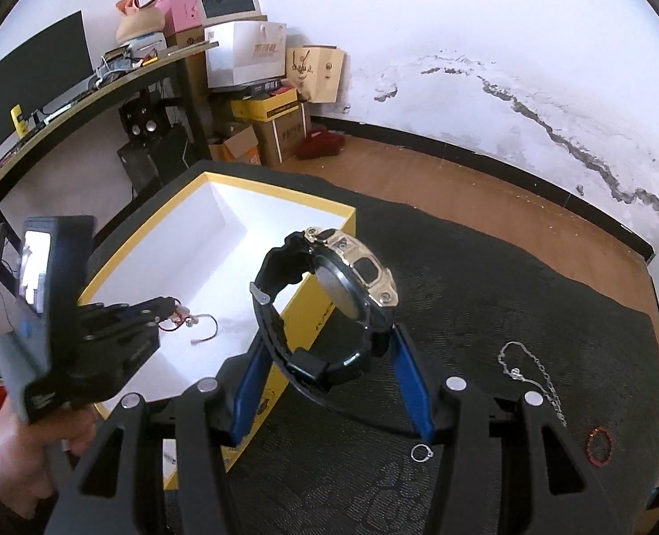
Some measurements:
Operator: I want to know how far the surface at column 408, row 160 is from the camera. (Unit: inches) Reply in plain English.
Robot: The camera sees the surface at column 408, row 160 at a depth of 54.0 inches.
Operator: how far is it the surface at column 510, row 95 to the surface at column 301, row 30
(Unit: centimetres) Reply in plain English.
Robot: As the crow flies, the surface at column 510, row 95 to the surface at column 301, row 30 is 120.4 centimetres.
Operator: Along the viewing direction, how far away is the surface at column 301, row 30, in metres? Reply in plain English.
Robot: The surface at column 301, row 30 is at a depth of 1.149 metres.
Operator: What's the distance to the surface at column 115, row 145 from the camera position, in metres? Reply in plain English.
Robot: The surface at column 115, row 145 lies at roughly 0.913 metres from the camera.
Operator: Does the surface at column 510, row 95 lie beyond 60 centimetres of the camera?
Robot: Yes
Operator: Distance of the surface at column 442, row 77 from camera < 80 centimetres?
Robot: No
